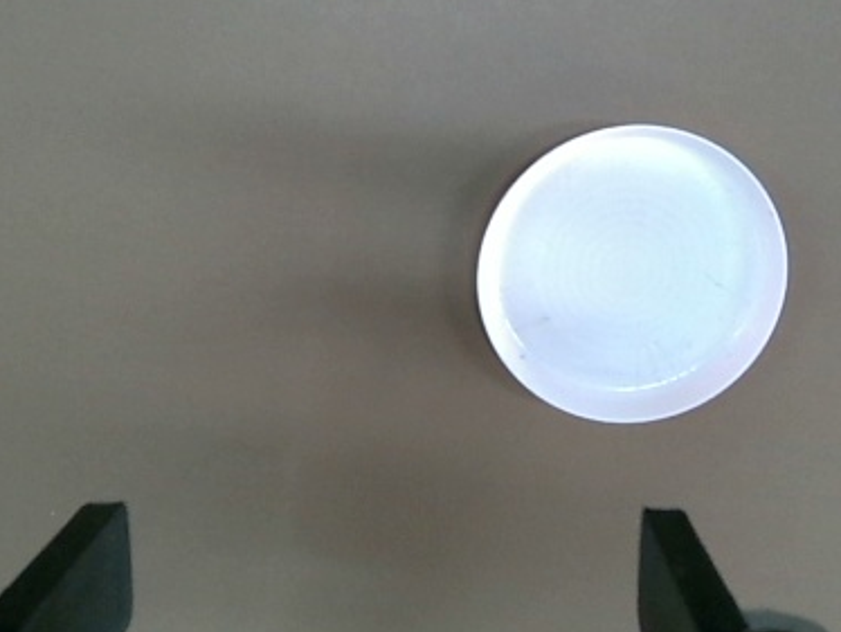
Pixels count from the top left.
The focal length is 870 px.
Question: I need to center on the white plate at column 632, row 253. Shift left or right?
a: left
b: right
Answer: b

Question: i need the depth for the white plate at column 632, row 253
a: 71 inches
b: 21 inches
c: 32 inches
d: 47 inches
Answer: b

